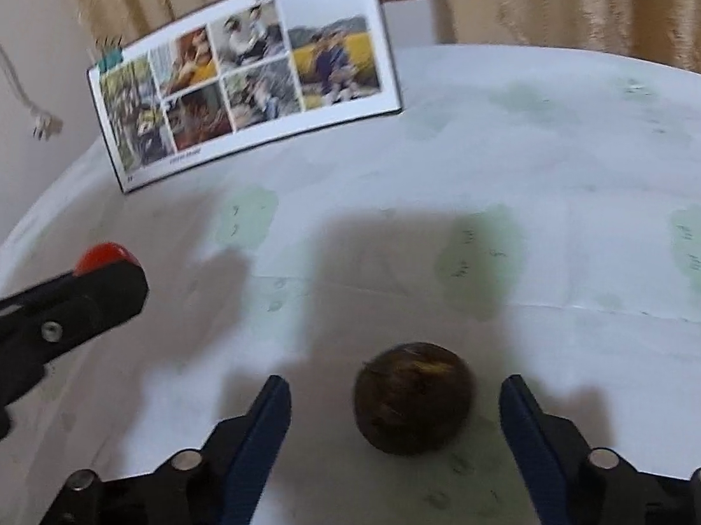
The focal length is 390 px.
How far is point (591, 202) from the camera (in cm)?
19.4
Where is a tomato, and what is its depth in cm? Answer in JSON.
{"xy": [102, 256], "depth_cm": 10.1}
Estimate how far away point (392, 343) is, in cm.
16.0
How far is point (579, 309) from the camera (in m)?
0.15
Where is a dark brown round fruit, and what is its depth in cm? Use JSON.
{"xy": [414, 405], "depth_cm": 11.4}
